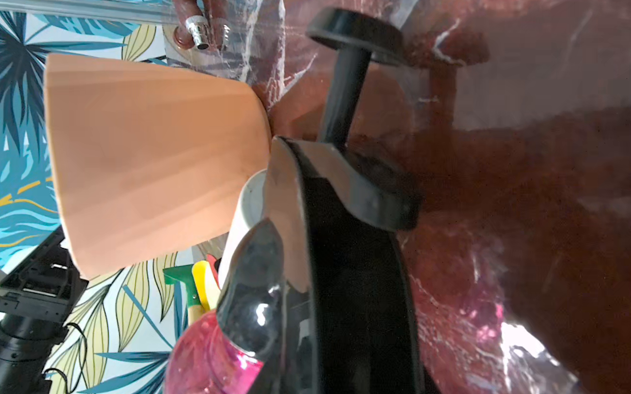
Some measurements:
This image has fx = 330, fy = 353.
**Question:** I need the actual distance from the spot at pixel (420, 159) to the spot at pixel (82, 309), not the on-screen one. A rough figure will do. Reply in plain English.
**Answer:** The spot at pixel (420, 159) and the spot at pixel (82, 309) are 86 cm apart.

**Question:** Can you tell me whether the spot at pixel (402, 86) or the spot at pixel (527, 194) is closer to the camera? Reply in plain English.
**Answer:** From the camera's viewpoint, the closer of the spot at pixel (402, 86) and the spot at pixel (527, 194) is the spot at pixel (527, 194).

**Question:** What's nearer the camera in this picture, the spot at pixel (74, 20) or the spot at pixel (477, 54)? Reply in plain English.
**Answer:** Checking the spot at pixel (74, 20) against the spot at pixel (477, 54), the one with less depth is the spot at pixel (477, 54).

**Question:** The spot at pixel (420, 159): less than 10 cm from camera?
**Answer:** no

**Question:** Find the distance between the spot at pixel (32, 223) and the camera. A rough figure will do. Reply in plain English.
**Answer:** The spot at pixel (32, 223) is at a depth of 71 cm.

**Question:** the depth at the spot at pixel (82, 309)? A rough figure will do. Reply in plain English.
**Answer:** From the viewpoint of this photo, the spot at pixel (82, 309) is 75 cm away.

